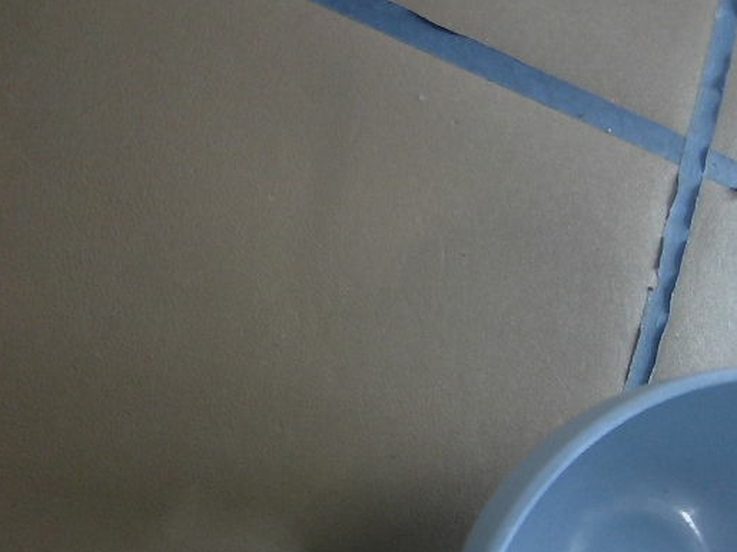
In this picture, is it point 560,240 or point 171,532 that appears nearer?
point 171,532

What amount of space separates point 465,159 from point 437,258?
3.0cm

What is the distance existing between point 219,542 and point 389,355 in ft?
0.215

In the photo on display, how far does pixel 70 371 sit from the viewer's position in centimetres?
16.4

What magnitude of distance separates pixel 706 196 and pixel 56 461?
0.672 ft

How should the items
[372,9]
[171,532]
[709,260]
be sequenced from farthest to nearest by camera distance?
[709,260]
[372,9]
[171,532]

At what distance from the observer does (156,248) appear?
17.0cm

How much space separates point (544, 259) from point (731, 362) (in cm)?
7.7

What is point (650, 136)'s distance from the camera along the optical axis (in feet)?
0.688

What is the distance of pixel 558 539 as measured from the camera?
0.182 m

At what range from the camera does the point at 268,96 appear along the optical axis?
179 millimetres

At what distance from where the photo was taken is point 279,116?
0.180 m

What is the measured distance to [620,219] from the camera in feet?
0.673

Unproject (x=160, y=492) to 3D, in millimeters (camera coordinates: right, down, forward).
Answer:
(-52, 54, 167)

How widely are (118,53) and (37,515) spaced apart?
11.4 cm

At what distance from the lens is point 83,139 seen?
168 mm

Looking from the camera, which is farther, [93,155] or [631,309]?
[631,309]

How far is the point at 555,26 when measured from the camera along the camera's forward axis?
0.203m

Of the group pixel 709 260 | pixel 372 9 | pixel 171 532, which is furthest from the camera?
pixel 709 260

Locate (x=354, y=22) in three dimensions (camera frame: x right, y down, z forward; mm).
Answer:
(-4, -70, 187)

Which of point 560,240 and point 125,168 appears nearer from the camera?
point 125,168

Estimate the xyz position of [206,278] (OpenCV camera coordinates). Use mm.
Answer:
(-41, 1, 173)
